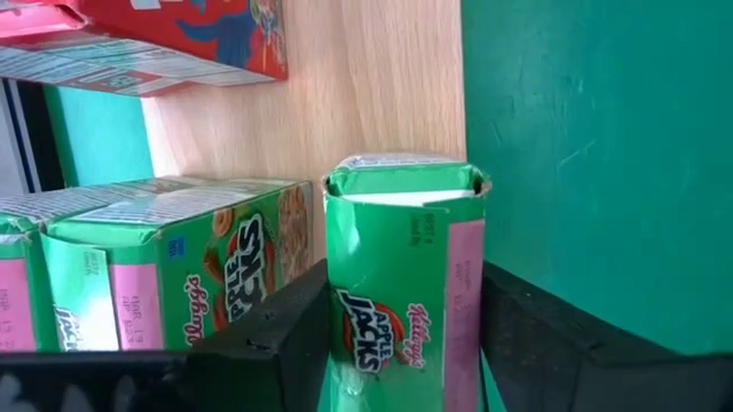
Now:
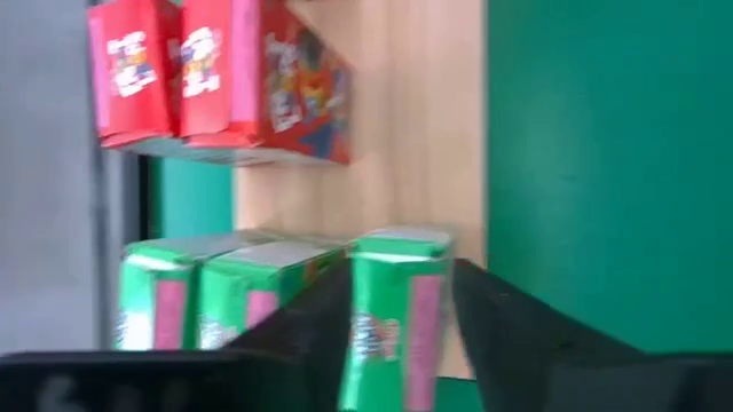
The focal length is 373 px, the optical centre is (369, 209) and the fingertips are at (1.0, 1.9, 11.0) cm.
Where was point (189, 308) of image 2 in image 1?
[39, 295]
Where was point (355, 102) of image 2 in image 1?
out of view
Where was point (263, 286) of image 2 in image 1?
[135, 255]
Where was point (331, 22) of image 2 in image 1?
out of view
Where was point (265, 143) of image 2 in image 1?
[96, 26]
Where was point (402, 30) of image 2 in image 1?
out of view
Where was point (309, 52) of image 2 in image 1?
out of view
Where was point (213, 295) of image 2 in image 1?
[62, 275]
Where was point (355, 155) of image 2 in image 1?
[294, 65]
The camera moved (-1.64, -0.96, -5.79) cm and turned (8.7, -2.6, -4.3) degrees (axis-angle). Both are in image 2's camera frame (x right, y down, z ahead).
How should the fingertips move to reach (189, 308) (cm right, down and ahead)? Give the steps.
Same point in image 1: (39, 295)
Lens distortion: small
Without the rotation = (39, 295) rotated by (-8.7, 2.6, 4.3) degrees = (48, 327)
Shift in x = 48 − 189 = -141 px
Pixels from centre = 48 − 369 = -321 px
Depth = (focal length × move right − pixels from centre × move ahead) ÷ shift = (373 × (-1.64) − (-321) × (-5.79)) ÷ (-141) = (-611.72 − 1858.59) ÷ (-141) = -2470.31 ÷ (-141) = 17.5 cm
Right of the camera ≈ -8.6 cm
Down from the camera ≈ 4.7 cm
Offset = (right, down, depth) − fingertips = (-8.6, 4.7, 17.5) − (1.0, 1.9, 11.0) = (-9.6, 2.8, 6.5) cm
If I closed now, would that point be between the fingertips? no
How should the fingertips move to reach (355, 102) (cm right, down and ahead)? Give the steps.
Same point in image 1: out of view, so can't triangulate
Depth by eye ≈ 27.0 cm
Right of the camera = (x − centre x) × depth ÷ focal length = (355 − 369) × 27.0 ÷ 373 = -1.0 cm
Down from the camera = (y − centre y) × depth ÷ focal length = (102 − 209) × 27.0 ÷ 373 = -7.7 cm
Offset = (right, down, depth) − fingertips = (-1.0, -7.7, 27.0) − (1.0, 1.9, 11.0) = (-2.0, -9.6, 16.0) cm
If I closed now, would that point be between the fingertips? no
